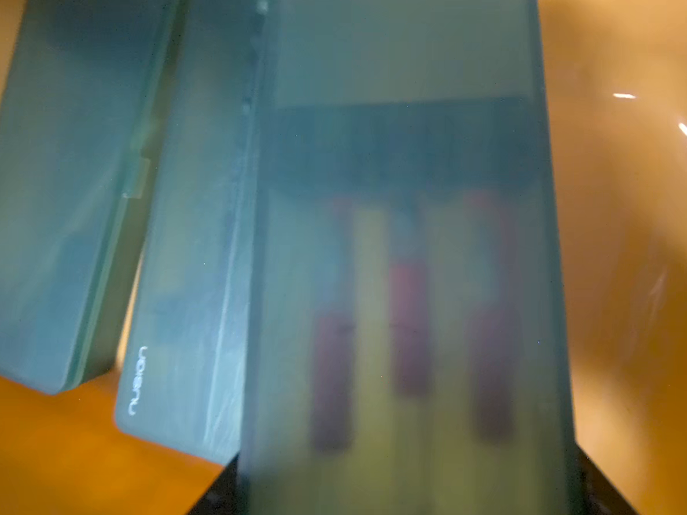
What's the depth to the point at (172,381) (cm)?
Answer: about 17.3 cm
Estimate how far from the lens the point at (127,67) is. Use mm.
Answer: about 187 mm
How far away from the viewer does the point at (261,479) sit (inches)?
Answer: about 3.2 in
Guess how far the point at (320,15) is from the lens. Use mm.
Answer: about 101 mm
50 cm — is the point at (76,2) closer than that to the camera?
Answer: yes
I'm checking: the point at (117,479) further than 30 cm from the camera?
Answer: no
